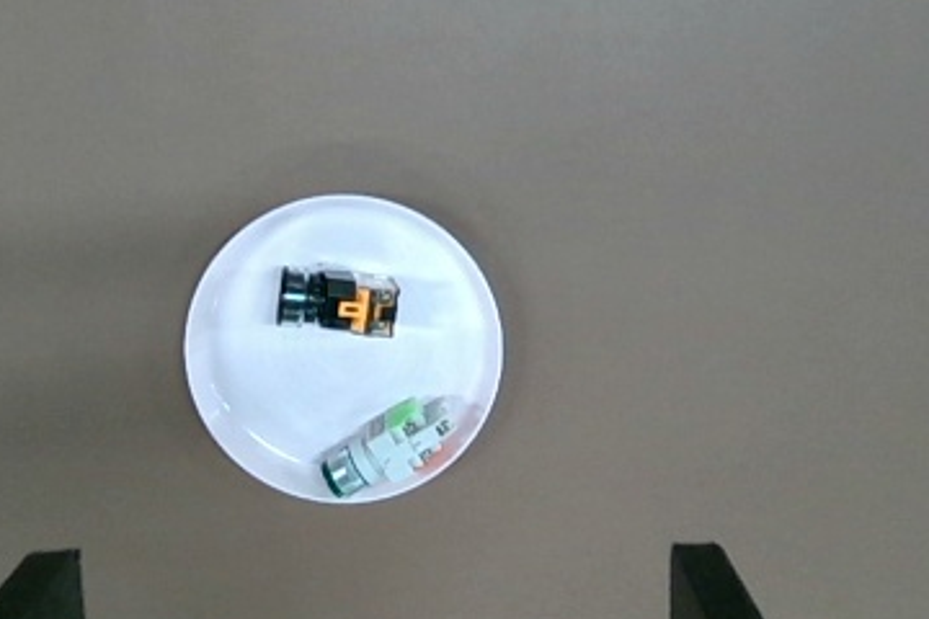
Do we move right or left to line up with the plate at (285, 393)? Easy: left.
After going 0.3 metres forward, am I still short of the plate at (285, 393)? Yes.
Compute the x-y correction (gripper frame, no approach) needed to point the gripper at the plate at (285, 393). It's 0.079 metres left and 0.104 metres down.
